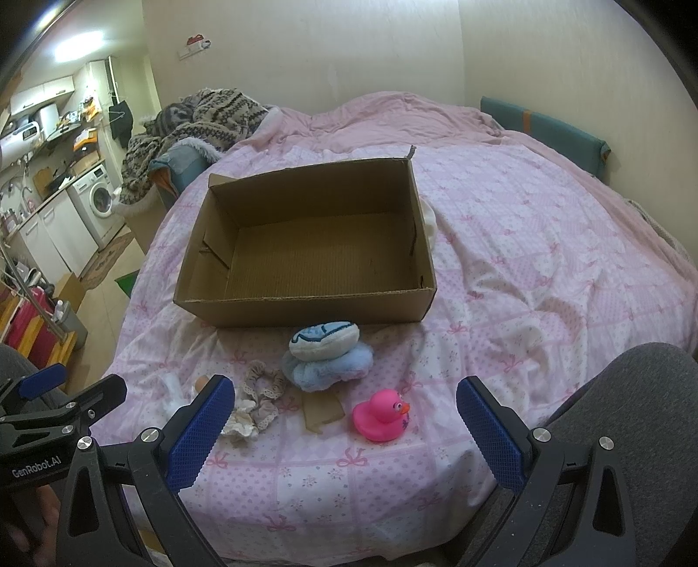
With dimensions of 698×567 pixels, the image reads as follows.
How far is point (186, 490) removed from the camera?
174 mm

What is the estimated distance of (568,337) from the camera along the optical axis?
0.226 m

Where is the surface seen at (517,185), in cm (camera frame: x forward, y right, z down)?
(56.5, 45.8, -31.6)

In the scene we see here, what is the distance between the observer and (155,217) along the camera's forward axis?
29.36 inches

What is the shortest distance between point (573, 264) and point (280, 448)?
48.4 cm

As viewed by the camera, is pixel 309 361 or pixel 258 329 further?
pixel 258 329

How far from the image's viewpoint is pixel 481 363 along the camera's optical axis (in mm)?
258

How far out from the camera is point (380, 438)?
20.3 centimetres

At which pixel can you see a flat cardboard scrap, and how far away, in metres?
(321, 408), 0.244 metres

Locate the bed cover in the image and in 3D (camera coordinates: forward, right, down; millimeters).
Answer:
(524, 262), at (357, 282, -64)

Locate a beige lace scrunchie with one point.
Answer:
[262, 393]

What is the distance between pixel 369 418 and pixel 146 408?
10.89 inches

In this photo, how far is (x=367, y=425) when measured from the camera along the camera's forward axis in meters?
0.209

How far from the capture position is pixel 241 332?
329 mm

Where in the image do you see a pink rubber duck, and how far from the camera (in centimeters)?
[382, 415], 20.1 centimeters

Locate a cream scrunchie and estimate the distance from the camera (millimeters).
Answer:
[239,425], 210 millimeters

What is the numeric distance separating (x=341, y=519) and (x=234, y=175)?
80.2 centimetres

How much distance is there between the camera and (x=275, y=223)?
1.353 ft

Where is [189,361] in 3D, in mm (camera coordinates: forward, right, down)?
(300, -205, 76)

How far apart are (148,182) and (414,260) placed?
86.3 cm

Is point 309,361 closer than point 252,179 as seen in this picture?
Yes

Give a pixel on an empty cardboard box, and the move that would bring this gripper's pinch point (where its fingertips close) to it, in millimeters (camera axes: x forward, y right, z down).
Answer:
(306, 312), offset (149, -44, -26)

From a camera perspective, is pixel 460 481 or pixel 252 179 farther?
pixel 252 179
